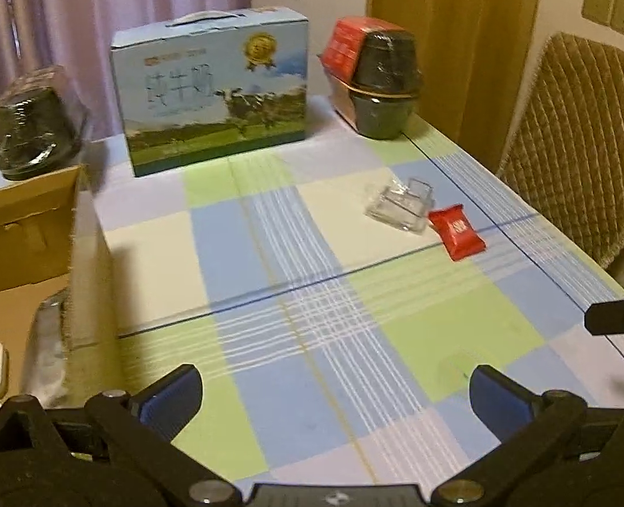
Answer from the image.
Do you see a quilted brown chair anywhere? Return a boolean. True
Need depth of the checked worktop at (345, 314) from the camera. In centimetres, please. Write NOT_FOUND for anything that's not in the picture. ~41.1 cm
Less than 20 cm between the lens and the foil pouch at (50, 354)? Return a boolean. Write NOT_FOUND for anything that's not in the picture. False
